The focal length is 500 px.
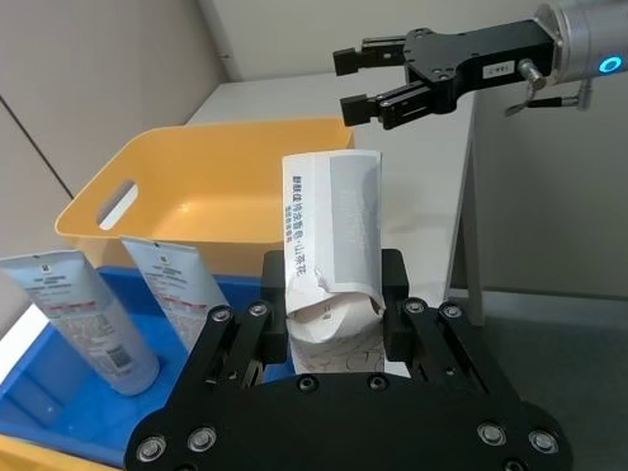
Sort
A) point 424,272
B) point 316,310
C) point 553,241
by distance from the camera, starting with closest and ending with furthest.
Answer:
1. point 316,310
2. point 424,272
3. point 553,241

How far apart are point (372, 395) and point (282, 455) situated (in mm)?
25

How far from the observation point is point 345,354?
160mm

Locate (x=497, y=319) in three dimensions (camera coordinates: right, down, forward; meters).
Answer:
(0.447, 0.203, 1.219)

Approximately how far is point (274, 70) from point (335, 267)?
32.27 inches

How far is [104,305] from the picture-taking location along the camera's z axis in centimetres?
39.2

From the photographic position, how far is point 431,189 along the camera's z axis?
599 millimetres

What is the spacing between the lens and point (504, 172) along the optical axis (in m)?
0.940

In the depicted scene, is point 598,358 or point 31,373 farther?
point 598,358

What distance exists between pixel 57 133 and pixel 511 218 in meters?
0.832

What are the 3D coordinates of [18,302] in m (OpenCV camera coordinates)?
(-0.331, 0.075, 0.557)

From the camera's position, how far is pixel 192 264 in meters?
0.337

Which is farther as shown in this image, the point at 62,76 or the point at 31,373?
the point at 62,76

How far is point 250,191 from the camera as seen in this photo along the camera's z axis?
603 mm

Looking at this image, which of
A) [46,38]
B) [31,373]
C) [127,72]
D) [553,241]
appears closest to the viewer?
[31,373]

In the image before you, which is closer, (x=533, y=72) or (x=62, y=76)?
(x=533, y=72)

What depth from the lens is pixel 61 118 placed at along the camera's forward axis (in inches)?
23.63

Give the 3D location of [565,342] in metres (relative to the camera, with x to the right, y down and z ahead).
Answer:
(0.574, 0.243, 1.145)

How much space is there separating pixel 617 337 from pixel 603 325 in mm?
38

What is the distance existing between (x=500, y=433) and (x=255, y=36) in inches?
34.18

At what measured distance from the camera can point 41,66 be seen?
567 millimetres

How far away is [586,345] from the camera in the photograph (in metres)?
1.129

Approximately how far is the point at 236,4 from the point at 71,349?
627 mm
